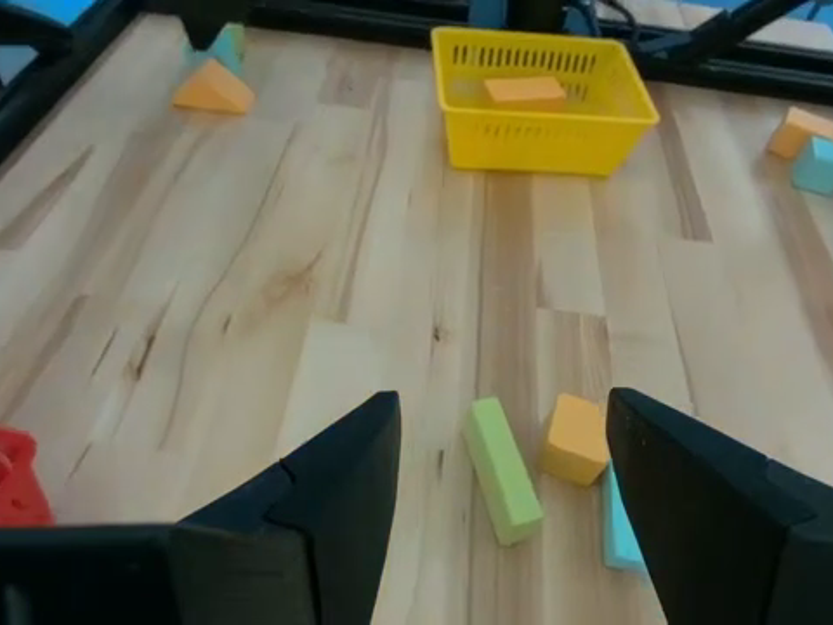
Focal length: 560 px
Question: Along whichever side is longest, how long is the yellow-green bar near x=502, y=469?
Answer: I'd guess 2.5 inches.

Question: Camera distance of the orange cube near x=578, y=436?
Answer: Roughly 10.3 inches.

